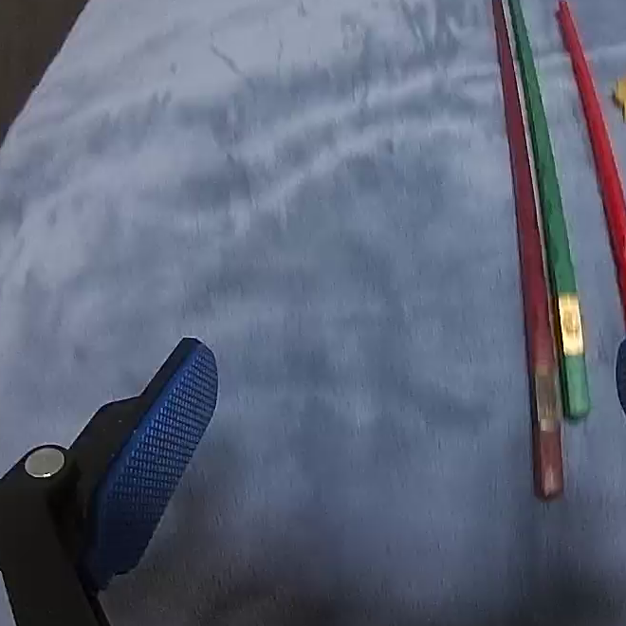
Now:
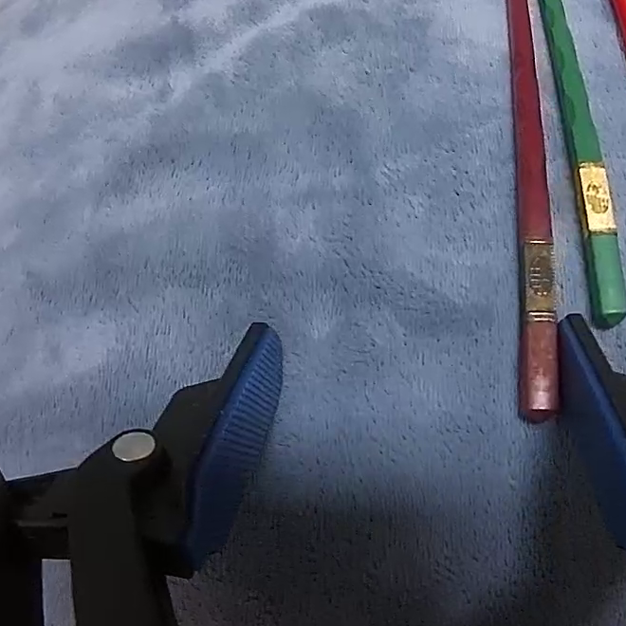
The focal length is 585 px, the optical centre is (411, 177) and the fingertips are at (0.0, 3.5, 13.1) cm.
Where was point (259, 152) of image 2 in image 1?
[311, 284]
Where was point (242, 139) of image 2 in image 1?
[297, 274]
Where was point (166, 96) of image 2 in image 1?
[230, 230]
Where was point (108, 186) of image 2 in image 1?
[189, 306]
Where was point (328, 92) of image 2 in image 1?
[364, 235]
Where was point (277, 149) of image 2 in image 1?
[325, 282]
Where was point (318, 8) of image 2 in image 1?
[353, 157]
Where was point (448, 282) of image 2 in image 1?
[458, 386]
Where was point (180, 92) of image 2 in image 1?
[242, 228]
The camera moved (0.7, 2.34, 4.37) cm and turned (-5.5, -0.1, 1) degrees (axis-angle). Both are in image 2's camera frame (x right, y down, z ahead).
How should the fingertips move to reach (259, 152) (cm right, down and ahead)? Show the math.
In image 1: (311, 284)
Lens distortion: small
With the camera's turn undone = (311, 284) rotated by (5.5, 0.1, -1) degrees = (315, 228)
Disparity in y = 228 - 152 = 76 px
Pixels from centre = 228 - 177 = 51 px
Depth = (focal length × move down - pixels from centre × move ahead) / disparity = (585 × 2.34 - 51 × 4.37) / 76 = (1368.9 - 222.87) / 76 = 1146.03 / 76 = 15.1 cm
Right of the camera = (x - centre x) × depth / focal length = (259 - 411) × 15.1 / 585 = -3.9 cm
Down from the camera = (y - centre y) × depth / focal length = (152 - 177) × 15.1 / 585 = -0.6 cm
From the fingertips = (right, down, depth) - fingertips = (-3.9, -0.6, 15.1) - (0.0, 3.5, 13.1) = (-3.9, -4.1, 2.0) cm
Is that point where the fingertips would close? no
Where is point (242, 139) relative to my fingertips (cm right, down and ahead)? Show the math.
In image 1: (297, 274)
Lens distortion: small
With the camera's turn undone = (297, 274) rotated by (5.5, 0.1, -1) degrees = (301, 219)
Disparity in y = 219 - 139 = 80 px
Pixels from centre = 219 - 177 = 42 px
Depth = (focal length × move down - pixels from centre × move ahead) / disparity = (585 × 2.34 - 42 × 4.37) / 80 = (1368.9 - 183.54) / 80 = 1185.36 / 80 = 14.8 cm
Right of the camera ≈ -4.5 cm
Down from the camera ≈ -1.0 cm
From the fingertips = (right, down, depth) - fingertips = (-4.5, -1.0, 14.8) - (0.0, 3.5, 13.1) = (-4.5, -4.5, 1.7) cm
Is that point where the fingertips would close? no
